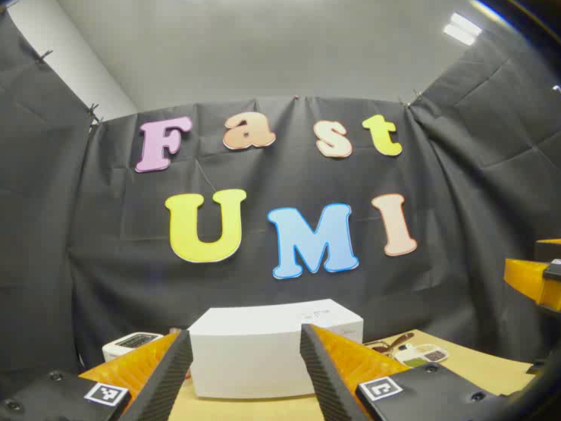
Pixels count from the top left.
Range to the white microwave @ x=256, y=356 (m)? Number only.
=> 0.467
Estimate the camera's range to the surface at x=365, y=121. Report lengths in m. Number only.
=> 1.254
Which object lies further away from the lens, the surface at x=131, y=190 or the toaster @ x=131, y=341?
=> surface at x=131, y=190
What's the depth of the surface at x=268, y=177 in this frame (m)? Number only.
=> 1.063
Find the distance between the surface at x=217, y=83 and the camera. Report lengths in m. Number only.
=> 2.276
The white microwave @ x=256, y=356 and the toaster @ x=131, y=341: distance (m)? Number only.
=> 0.428
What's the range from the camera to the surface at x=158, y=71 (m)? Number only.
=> 1.925
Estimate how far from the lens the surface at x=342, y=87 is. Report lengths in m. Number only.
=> 2.424
